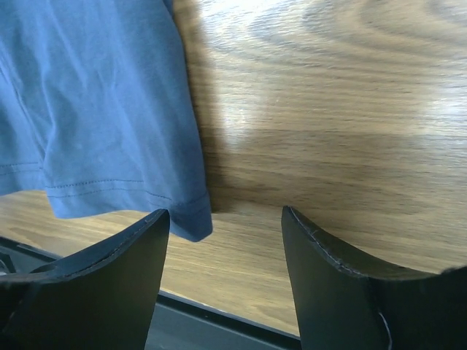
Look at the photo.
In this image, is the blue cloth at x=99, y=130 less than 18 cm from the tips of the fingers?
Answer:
yes
